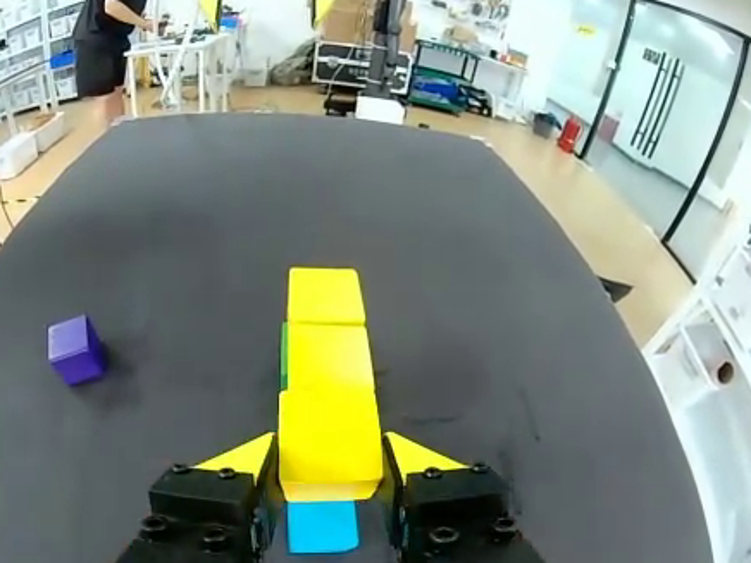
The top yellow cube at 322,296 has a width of 1 in.
